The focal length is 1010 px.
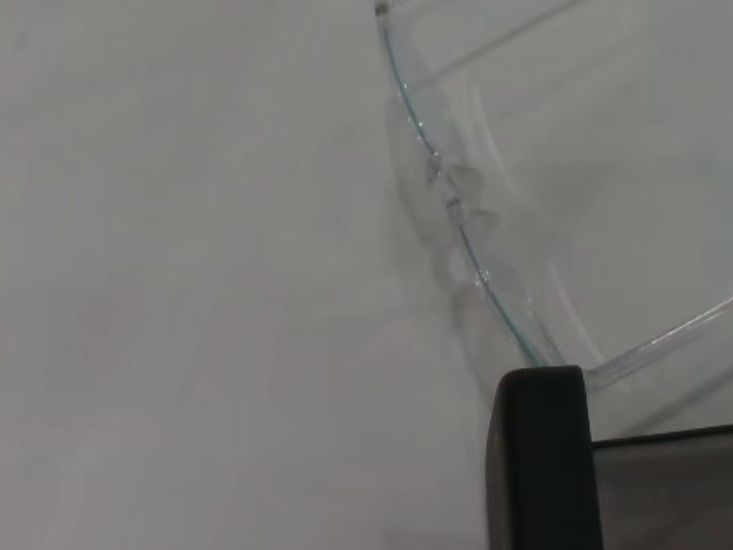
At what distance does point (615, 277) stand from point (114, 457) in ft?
0.667

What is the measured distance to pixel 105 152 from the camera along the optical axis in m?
0.451

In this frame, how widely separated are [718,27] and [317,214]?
15.7cm

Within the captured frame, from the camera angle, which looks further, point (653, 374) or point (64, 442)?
point (64, 442)

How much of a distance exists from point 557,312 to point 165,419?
15.7 centimetres

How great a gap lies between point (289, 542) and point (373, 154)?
149 millimetres

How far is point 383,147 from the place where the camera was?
0.393 metres

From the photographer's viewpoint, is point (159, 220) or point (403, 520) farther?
point (159, 220)

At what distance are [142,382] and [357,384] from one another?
0.093 meters

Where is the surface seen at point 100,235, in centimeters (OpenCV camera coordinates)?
(-11.5, -1.7, 43.5)

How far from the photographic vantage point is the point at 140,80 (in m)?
0.455

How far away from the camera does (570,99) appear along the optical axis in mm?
371

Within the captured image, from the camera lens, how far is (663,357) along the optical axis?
33.0 centimetres

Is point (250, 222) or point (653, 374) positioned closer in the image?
point (653, 374)

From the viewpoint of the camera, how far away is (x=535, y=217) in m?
0.361

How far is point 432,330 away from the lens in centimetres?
36.1

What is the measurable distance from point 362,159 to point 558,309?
3.91 inches

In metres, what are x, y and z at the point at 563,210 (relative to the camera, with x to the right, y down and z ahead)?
(0.069, -0.022, 0.359)

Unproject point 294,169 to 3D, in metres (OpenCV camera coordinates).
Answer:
(-0.029, -0.042, 0.404)

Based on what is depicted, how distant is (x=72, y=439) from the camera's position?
0.409 meters

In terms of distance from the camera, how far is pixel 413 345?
36.4 centimetres
